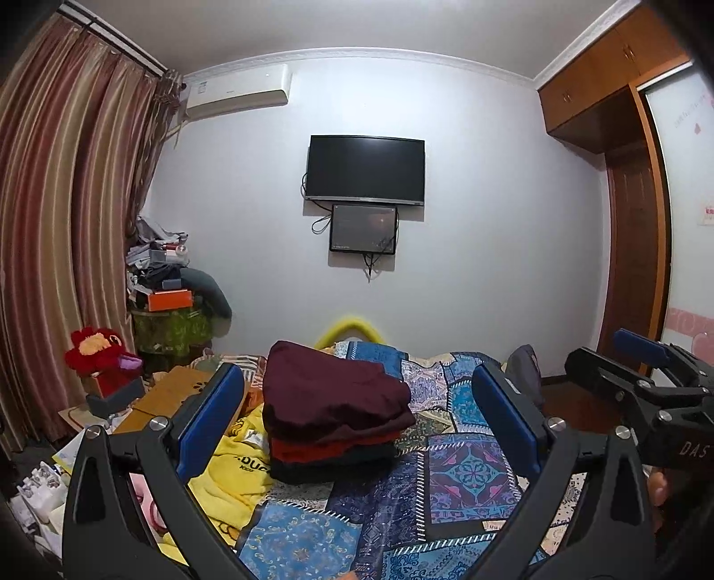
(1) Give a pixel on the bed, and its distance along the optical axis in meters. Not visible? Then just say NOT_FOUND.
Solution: <464, 464>, 0.4 meters
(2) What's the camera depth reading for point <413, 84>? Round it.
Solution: 1.5 meters
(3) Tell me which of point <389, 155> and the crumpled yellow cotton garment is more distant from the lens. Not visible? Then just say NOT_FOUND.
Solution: point <389, 155>
